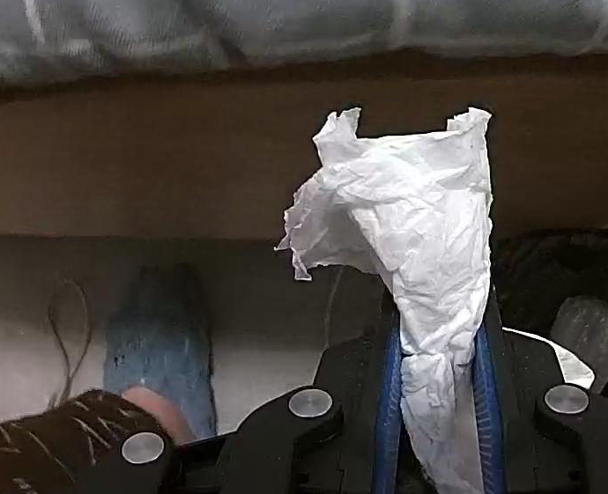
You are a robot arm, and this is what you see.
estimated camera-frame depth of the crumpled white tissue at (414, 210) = 3.7 inches
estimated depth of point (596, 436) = 2.6 inches
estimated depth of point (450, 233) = 3.7 inches
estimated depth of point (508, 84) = 6.4 inches
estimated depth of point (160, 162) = 9.1 inches
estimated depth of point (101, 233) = 13.6 inches
